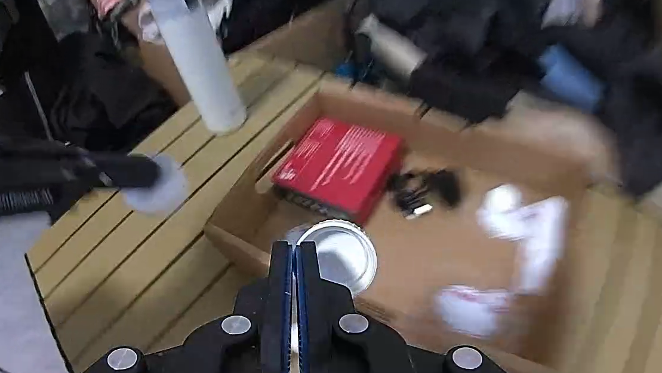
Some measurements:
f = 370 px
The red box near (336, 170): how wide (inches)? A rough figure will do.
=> 4
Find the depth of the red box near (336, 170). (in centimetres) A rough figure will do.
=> 37
